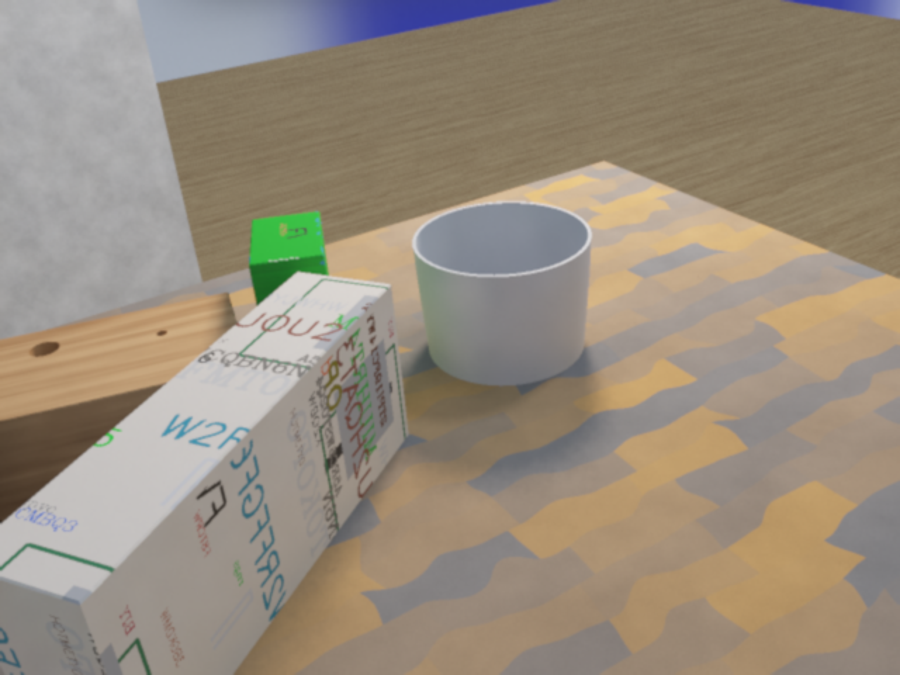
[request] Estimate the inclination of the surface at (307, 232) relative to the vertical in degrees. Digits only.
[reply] 90
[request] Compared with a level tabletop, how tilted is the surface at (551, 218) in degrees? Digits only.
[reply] 89
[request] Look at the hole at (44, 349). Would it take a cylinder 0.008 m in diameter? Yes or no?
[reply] yes
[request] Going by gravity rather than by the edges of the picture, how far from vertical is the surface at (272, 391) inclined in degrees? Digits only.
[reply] 89
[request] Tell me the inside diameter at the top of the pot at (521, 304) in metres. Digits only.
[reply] 0.101
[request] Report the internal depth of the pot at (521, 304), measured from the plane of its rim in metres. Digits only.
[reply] 0.067
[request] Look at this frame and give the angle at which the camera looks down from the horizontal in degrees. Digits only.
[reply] 30
